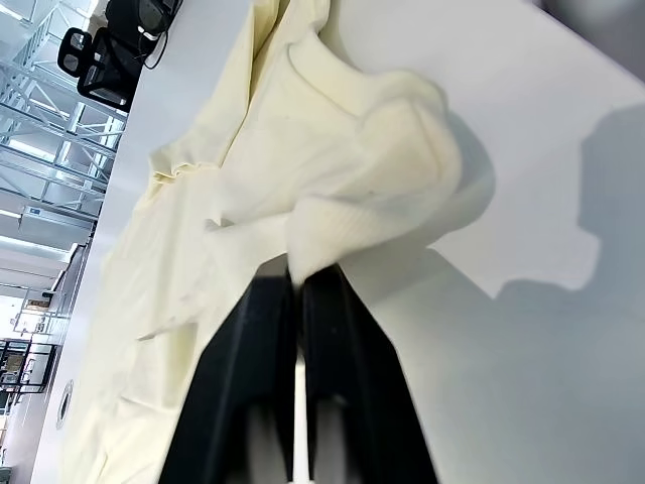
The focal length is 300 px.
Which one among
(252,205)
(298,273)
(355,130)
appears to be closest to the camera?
(298,273)

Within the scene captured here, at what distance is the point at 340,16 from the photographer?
0.195m

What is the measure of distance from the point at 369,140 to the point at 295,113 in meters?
0.075

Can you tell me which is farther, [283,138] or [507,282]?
[283,138]

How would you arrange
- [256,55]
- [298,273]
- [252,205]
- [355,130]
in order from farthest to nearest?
[256,55] → [252,205] → [355,130] → [298,273]

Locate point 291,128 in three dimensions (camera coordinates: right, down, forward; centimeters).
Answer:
(-1.7, -7.2, 17.4)

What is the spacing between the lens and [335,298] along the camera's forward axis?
0.225ft

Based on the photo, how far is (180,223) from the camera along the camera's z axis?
0.292 m

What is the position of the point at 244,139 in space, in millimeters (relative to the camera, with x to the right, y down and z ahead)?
(-55, -82, 217)

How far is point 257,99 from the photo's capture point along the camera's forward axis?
217 mm

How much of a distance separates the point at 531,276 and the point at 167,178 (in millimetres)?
365

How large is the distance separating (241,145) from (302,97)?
67 millimetres

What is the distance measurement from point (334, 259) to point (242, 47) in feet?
0.880

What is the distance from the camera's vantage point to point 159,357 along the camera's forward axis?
0.224m

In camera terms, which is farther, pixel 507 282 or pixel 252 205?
pixel 252 205

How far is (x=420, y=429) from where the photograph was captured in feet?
0.178

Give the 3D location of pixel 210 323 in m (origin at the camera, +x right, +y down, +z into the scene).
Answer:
(-0.067, 0.041, 0.184)

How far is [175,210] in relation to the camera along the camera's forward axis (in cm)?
30.8

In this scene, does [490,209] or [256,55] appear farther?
[256,55]

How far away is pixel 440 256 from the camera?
9.4 cm

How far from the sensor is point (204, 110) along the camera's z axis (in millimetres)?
316

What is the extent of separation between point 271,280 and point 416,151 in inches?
2.47

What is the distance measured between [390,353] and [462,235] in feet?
0.159
